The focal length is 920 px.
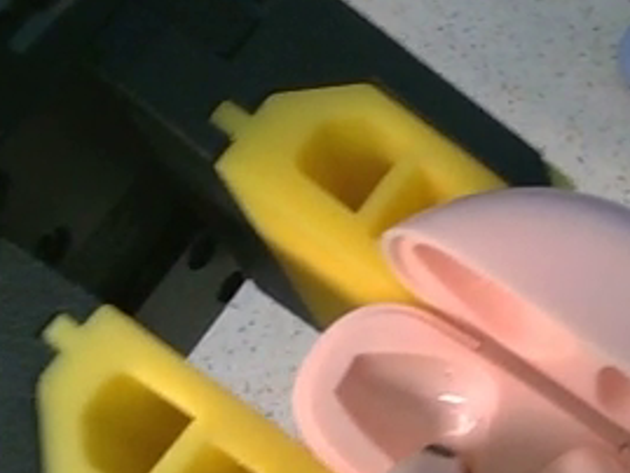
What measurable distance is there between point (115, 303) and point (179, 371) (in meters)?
0.04

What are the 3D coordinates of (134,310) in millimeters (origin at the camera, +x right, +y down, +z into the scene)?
(-28, 12, 143)

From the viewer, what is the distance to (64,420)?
0.321 ft

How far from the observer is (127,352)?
0.329ft

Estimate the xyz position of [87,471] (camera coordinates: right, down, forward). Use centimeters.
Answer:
(-2.4, 2.5, 9.6)

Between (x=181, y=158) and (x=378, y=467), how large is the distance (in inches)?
1.80

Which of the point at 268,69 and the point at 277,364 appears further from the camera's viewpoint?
the point at 277,364

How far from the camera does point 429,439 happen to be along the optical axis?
0.327 ft

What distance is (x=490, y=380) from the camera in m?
0.10

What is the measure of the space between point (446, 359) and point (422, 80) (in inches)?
1.34

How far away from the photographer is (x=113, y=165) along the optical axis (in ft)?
0.41

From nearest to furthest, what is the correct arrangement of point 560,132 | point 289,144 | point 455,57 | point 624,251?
1. point 624,251
2. point 289,144
3. point 560,132
4. point 455,57

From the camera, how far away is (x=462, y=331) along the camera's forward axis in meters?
0.10

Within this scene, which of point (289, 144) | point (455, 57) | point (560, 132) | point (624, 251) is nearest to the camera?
point (624, 251)

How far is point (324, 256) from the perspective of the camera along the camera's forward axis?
107mm

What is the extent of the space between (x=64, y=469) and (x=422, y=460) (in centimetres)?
3.8

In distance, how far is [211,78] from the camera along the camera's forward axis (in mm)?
109

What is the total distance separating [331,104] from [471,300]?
0.03 m

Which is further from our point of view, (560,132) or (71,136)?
(560,132)

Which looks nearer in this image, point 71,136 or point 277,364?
point 71,136

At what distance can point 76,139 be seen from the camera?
11.9cm

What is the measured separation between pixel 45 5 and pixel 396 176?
50 millimetres

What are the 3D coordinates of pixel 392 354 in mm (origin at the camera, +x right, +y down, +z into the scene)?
(9, 13, 100)
